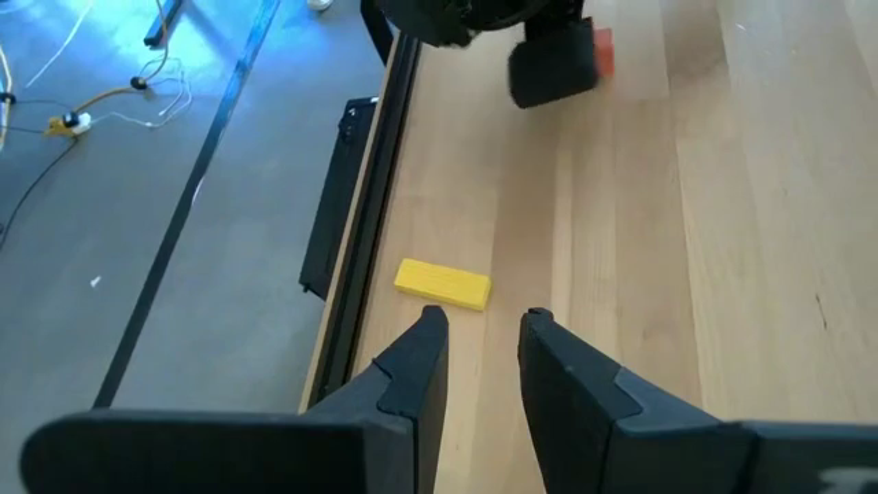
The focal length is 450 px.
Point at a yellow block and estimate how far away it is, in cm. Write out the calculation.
Pixel: (449, 286)
Opposite edges: (398, 273), (487, 294)
Size in the image = √((487 - 398)² + (294 - 273)²) = 91 px
Physical size ≈ 7.4 cm
Depth = focal length × physical size / size in the image = 450 × 7.4 / 91 = 36.6 cm
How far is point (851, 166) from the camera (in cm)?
31.6
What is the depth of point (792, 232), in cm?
30.5
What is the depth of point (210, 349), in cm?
135.4
